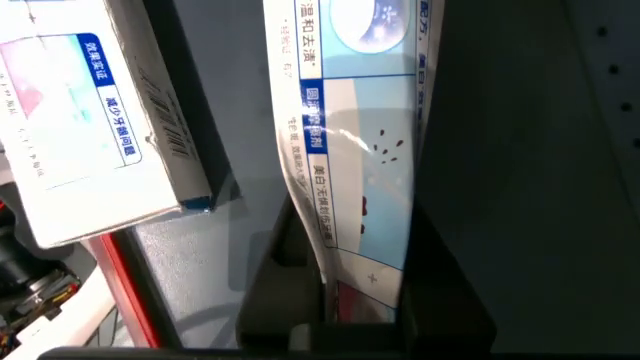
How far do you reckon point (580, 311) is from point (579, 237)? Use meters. About 0.049 m
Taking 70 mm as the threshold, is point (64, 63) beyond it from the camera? Yep
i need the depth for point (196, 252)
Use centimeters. About 15.1 cm
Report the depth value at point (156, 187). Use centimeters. About 10.5 cm
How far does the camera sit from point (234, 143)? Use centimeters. About 15.3 cm
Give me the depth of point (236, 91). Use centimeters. About 15.1 cm
